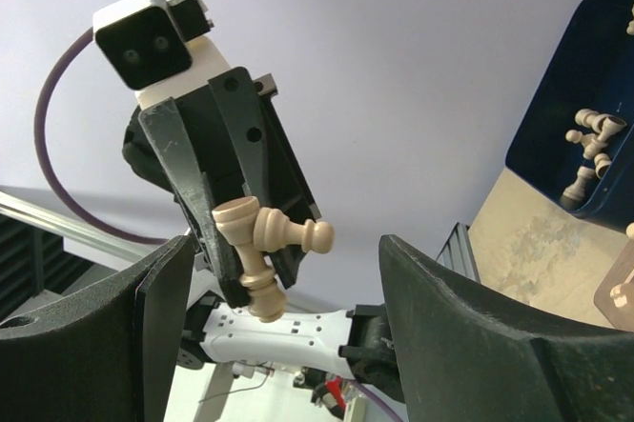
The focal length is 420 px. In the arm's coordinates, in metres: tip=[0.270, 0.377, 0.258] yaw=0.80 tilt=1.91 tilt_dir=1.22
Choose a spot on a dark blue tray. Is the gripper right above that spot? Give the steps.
Dark blue tray: pixel (614, 71)
Going straight down, the gripper lands at: (285, 242)
Gap right in the picture ≈ 0.309 m
Gap up in the picture ≈ 0.207 m
Picture right, in the arm's axes = (cos(yaw), sin(yaw)) = (cos(0.80), sin(0.80)) = (0.697, 0.717)
Picture up, in the arm's axes = (-sin(yaw), cos(yaw)) = (-0.717, 0.697)
Move = gap right × picture right + gap up × picture up = 0.309 × (0.697, 0.717) + 0.207 × (-0.717, 0.697) = (0.067, 0.366) m
New position = tip + move = (0.270, 0.377) + (0.067, 0.366) = (0.337, 0.743) m
Distance to move = √(0.067² + 0.366²) = 0.372 m
Lined up (within 0.02 m)? 0.372 ≥ 0.02, so no
